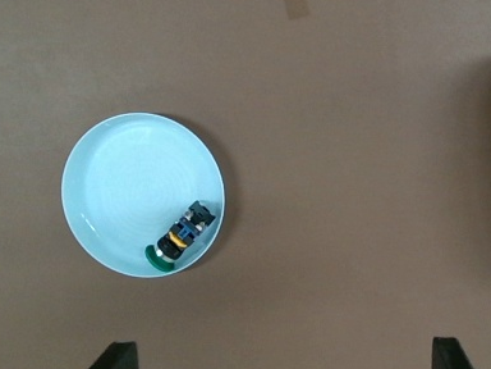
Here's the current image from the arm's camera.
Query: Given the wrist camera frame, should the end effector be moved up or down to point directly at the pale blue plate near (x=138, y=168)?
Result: up
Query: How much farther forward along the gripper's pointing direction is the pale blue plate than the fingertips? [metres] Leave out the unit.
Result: 0.396
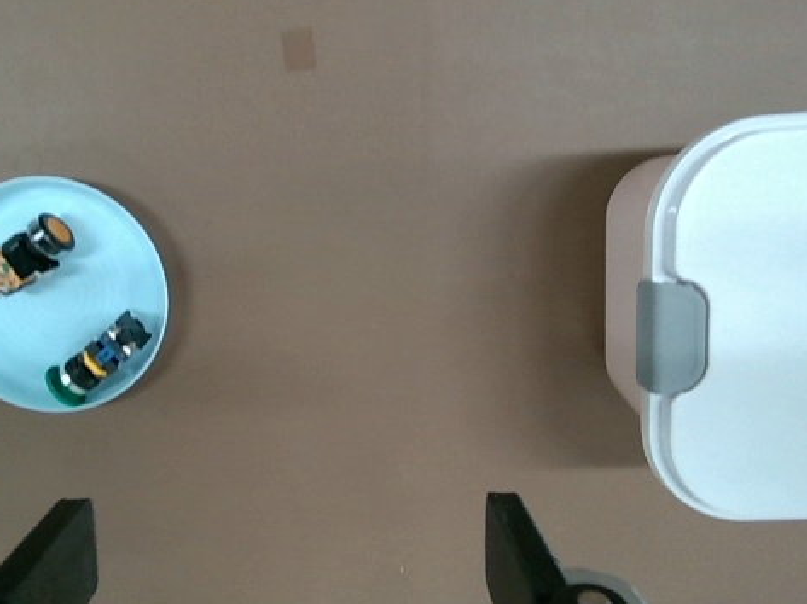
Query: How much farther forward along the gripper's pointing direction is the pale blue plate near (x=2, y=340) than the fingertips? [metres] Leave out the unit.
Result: 0.361
